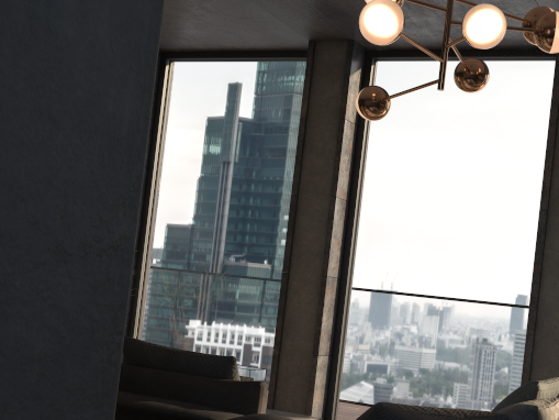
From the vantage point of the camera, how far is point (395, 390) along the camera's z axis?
23.7 feet

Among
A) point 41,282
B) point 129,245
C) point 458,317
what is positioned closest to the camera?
point 41,282

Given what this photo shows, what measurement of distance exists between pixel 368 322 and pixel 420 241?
0.74 metres

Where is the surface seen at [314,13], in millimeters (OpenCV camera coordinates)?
(249, -1370, 6904)

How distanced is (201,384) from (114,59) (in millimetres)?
2827

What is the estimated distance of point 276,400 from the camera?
24.1ft

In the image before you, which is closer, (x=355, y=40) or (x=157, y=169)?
(x=355, y=40)

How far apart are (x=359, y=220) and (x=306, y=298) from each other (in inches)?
29.4

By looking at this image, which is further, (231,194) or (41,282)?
(231,194)

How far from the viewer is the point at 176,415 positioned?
10.8 ft

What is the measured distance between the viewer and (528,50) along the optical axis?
7091mm

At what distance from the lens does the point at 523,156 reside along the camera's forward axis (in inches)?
277

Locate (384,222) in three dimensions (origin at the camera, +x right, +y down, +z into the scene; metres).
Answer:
(0.81, 0.10, 7.45)

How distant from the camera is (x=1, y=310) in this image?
683 mm

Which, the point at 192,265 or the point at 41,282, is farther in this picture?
the point at 192,265

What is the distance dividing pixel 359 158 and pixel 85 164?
6866mm

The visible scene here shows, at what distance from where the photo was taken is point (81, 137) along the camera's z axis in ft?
2.47

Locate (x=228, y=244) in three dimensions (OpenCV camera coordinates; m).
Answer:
(-0.42, 0.29, 8.03)

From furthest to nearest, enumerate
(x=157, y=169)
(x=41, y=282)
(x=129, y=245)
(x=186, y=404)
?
(x=157, y=169) → (x=186, y=404) → (x=129, y=245) → (x=41, y=282)

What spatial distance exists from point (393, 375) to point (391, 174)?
1.54 metres

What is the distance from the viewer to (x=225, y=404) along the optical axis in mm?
3446

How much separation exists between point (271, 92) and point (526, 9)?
2.45 m

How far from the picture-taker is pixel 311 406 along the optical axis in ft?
23.6
